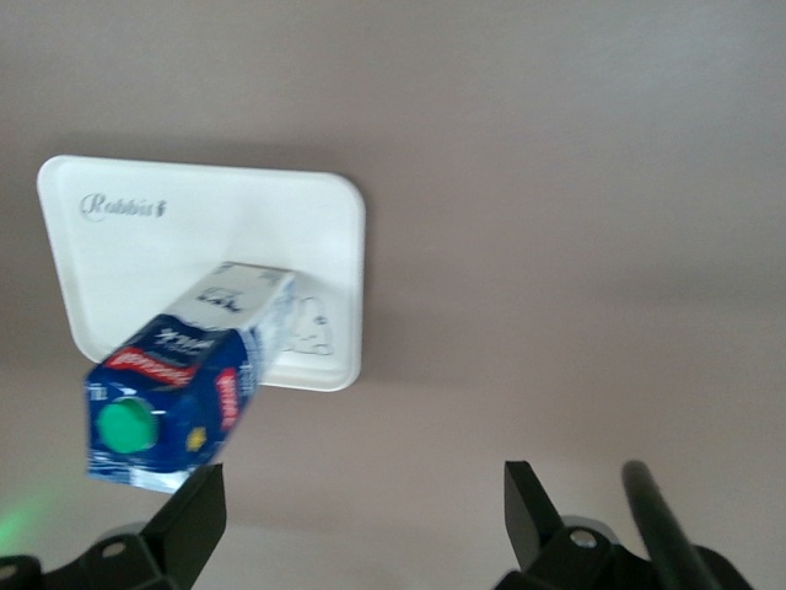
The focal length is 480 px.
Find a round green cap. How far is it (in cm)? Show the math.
Position in the image: (127, 424)
Edge pixels: (114, 401), (139, 450)
Span in pixels = √((139 − 114)² + (450 − 401)²) = 55 px
Real span ≈ 3.2 cm
Distance = focal length × real span ÷ span in pixels = 480 × 3.2 ÷ 55 = 27.9 cm
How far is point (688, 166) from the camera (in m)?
0.378
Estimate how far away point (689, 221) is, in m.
0.393
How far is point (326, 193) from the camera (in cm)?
41.3
